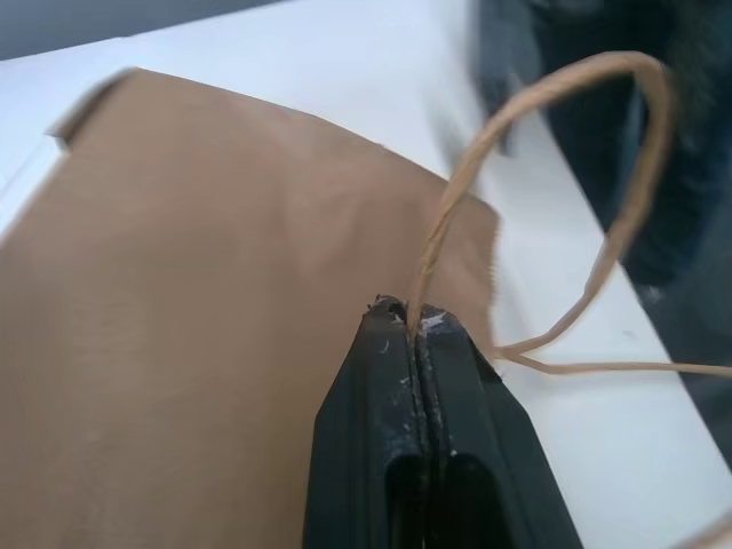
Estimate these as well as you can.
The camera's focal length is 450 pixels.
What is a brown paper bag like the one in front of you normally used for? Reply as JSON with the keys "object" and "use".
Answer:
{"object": "brown paper bag", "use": "carrying shopping or other items"}
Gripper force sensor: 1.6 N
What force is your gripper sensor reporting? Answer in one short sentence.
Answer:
The gripper force sensor reads 1.6 N.
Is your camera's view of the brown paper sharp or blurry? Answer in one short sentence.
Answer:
The brown paper looks rather soft and blurry.
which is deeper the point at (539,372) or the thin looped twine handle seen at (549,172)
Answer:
thin looped twine handle seen at (549,172)
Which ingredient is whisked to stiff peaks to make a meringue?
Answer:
Egg whites
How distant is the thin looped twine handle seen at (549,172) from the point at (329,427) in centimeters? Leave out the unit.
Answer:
22.4
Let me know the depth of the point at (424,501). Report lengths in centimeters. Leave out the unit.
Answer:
6.0
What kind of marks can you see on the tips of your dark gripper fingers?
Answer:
Pale scuffs and scratches
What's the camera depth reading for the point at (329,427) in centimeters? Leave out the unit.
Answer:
6.4
